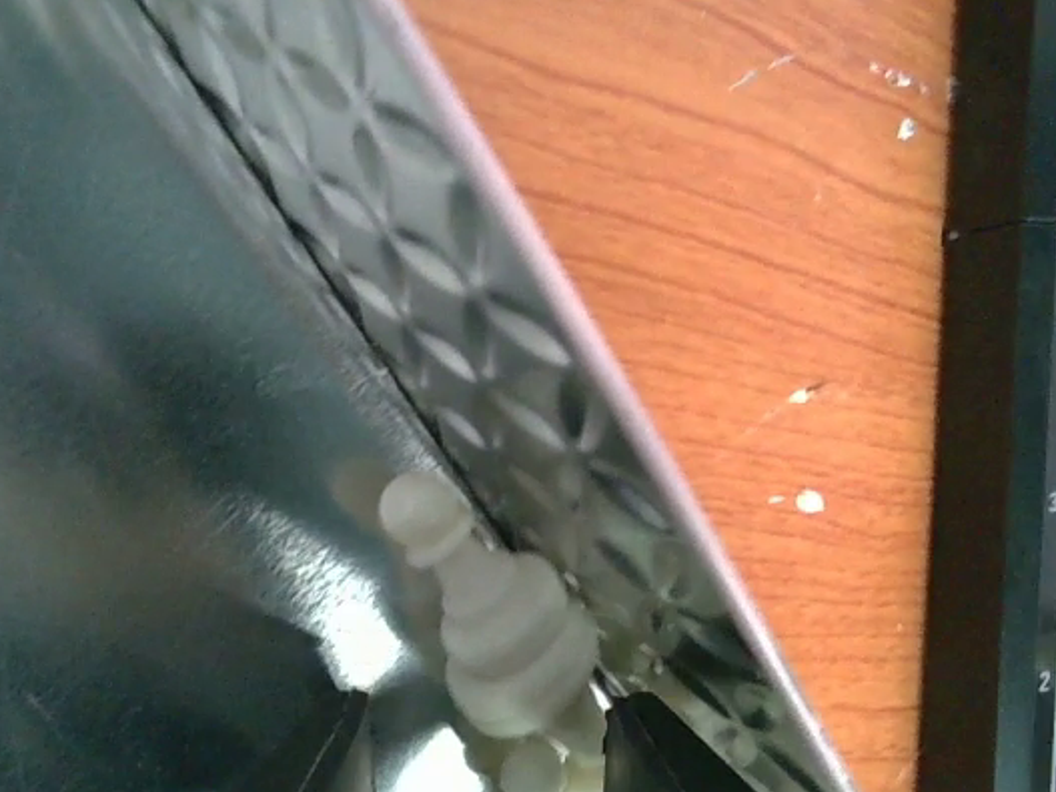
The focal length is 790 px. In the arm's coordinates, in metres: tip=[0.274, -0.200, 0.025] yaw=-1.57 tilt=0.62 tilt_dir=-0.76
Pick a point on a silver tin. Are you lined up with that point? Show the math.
Silver tin: pixel (445, 315)
Spot straight below the gripper: (456, 719)
Error right in the image ≈ -0.014 m
Error up in the image ≈ 0.048 m
Image right, in the arm's axes = (cos(yaw), sin(yaw)) = (cos(-1.57), sin(-1.57)) = (0.001, -1.000)
Image up, in the arm's axes = (-sin(yaw), cos(yaw)) = (1.000, 0.001)
Move = error right × image right + error up × image up = -0.014 × (0.001, -1.000) + 0.048 × (1.000, 0.001) = (0.048, 0.014) m
Goal = tip + move = (0.274, -0.200) + (0.048, 0.014) = (0.322, -0.186) m
Length of the move = √(0.048² + 0.014²) = 0.050 m
Lined up (within 0.02 m)? 0.050 ≥ 0.02, so no
